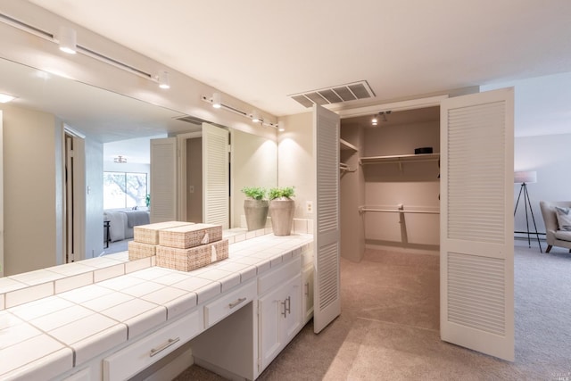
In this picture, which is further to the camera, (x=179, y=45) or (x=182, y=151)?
(x=182, y=151)

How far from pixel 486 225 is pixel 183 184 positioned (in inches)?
92.7

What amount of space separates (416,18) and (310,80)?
935 mm

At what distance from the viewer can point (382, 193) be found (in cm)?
471

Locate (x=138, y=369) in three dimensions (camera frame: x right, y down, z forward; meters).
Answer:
(-0.58, 0.71, 1.06)

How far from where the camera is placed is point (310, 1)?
1.26 metres

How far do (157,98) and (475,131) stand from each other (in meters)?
2.37

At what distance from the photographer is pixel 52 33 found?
1275mm

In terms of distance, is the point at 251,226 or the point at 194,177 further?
the point at 251,226

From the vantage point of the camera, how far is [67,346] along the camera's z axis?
87 centimetres

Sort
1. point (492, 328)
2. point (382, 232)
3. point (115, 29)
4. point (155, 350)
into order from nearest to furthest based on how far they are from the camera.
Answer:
point (155, 350) < point (115, 29) < point (492, 328) < point (382, 232)

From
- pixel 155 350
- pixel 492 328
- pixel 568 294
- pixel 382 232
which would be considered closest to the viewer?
pixel 155 350

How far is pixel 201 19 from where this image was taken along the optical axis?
1396 mm

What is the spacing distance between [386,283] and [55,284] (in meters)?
3.42

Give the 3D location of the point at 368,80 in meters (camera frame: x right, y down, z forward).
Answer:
(0.68, -0.90, 2.19)

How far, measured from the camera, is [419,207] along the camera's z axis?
14.5ft

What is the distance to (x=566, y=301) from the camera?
2986 millimetres

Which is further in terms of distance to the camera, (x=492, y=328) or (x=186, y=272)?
(x=492, y=328)

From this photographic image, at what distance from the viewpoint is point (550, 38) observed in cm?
158

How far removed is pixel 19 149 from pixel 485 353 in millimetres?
3242

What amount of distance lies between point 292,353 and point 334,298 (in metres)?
0.69

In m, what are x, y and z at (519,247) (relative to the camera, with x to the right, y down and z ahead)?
(4.77, 1.16, 5.44)

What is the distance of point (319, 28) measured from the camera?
1.49m
